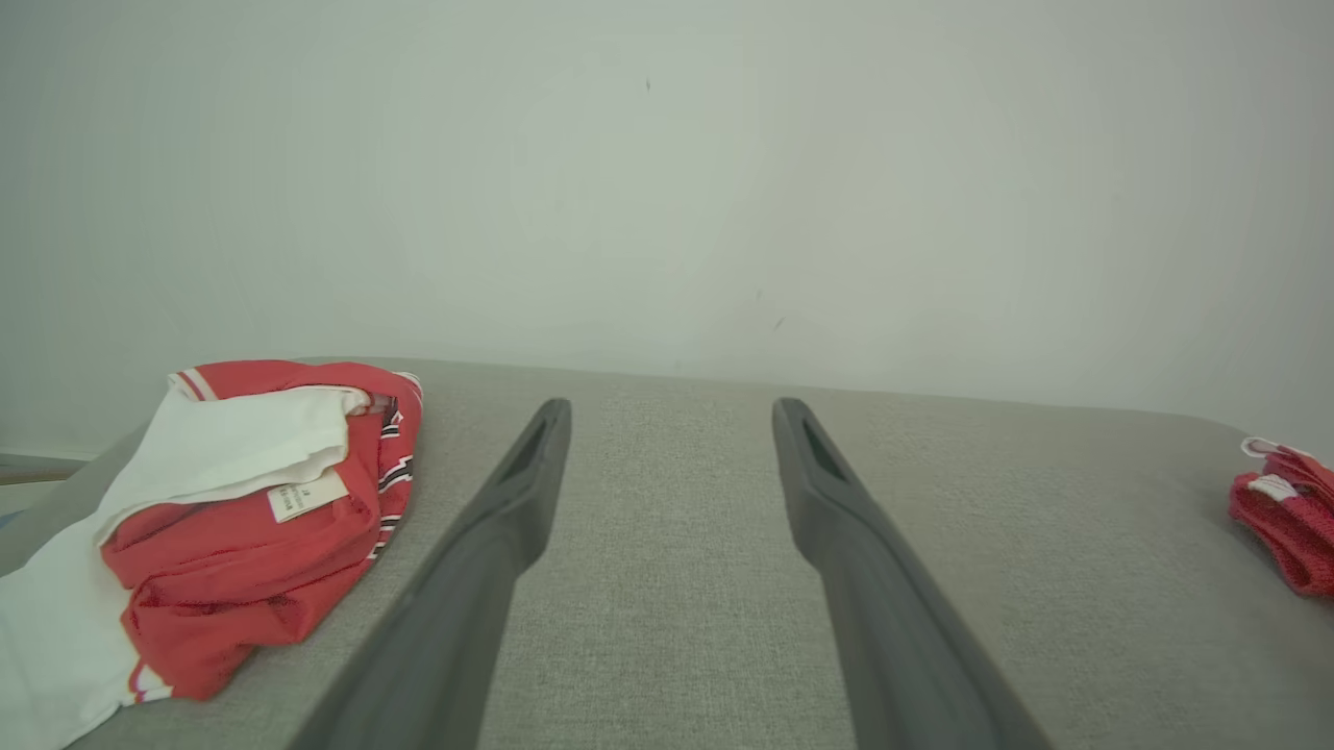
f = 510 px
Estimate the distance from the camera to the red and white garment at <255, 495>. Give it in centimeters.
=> 24.0 centimeters
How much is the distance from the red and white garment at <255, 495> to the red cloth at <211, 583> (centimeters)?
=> 5.3 centimeters
